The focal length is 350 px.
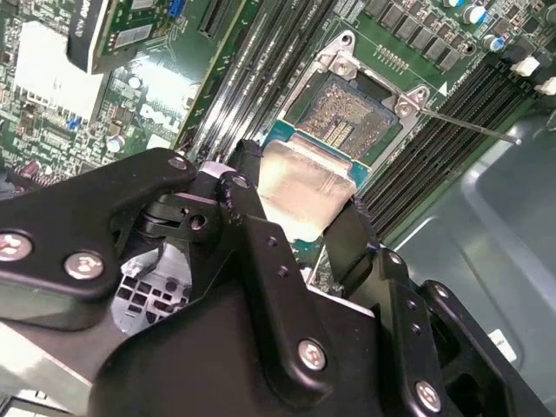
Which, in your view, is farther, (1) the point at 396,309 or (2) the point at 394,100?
(2) the point at 394,100

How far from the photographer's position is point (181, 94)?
8.20 inches

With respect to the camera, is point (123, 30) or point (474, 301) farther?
point (474, 301)

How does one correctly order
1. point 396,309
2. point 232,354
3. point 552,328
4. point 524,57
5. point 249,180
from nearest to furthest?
point 232,354, point 396,309, point 249,180, point 552,328, point 524,57

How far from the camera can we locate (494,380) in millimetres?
84

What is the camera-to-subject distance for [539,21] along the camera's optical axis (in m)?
0.181

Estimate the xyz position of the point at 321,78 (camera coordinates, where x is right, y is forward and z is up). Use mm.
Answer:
(26, 199, 74)

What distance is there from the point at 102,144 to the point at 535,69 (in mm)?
259

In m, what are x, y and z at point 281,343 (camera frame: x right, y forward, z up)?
(0.001, 0.060, -0.024)

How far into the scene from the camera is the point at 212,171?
11.9cm

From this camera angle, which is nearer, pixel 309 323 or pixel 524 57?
pixel 309 323

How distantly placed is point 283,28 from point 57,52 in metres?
0.125

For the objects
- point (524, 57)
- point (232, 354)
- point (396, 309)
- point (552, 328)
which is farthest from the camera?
point (524, 57)

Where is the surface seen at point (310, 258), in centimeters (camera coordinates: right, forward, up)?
(2.8, 28.0, -4.2)

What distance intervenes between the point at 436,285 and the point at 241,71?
0.152 meters

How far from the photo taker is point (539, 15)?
181 mm

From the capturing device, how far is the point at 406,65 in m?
0.195

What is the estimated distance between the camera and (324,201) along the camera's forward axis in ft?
0.484

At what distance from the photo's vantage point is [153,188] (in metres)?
0.089

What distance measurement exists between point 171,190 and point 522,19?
20.5 cm

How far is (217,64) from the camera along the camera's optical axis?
172 millimetres

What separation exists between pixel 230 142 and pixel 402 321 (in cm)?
16.6
